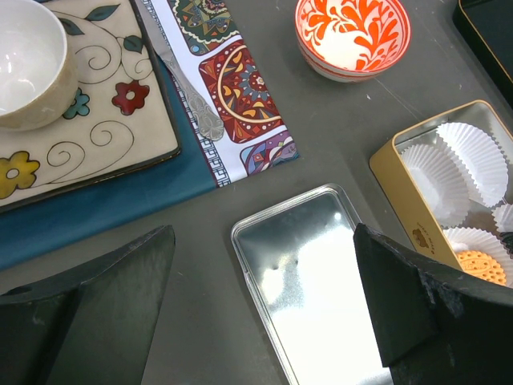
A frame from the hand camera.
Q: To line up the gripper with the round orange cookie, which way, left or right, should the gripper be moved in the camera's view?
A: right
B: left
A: A
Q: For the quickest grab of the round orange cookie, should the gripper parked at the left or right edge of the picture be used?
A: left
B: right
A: B
